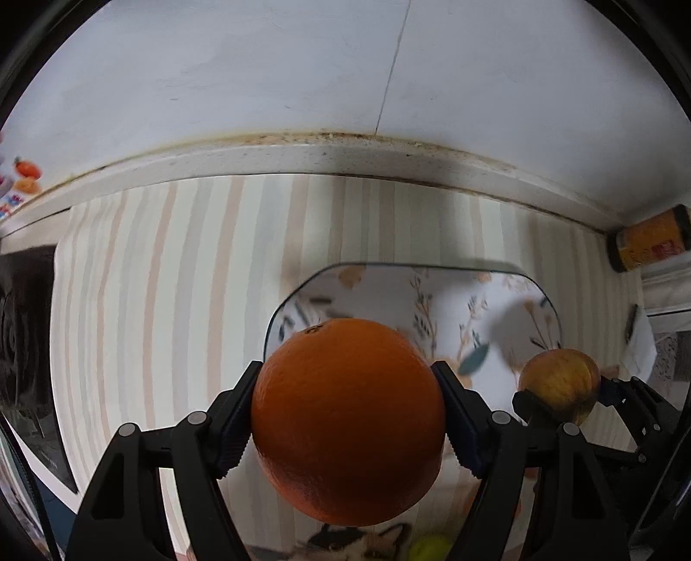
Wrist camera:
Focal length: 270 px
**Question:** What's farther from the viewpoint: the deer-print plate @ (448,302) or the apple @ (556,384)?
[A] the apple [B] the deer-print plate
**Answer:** [B]

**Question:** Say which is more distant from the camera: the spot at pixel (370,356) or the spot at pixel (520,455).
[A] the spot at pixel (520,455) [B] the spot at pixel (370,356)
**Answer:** [B]

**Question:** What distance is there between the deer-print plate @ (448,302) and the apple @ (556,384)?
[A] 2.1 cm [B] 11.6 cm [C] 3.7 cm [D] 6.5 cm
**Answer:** [B]

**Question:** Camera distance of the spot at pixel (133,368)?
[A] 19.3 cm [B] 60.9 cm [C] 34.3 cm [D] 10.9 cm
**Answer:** [A]

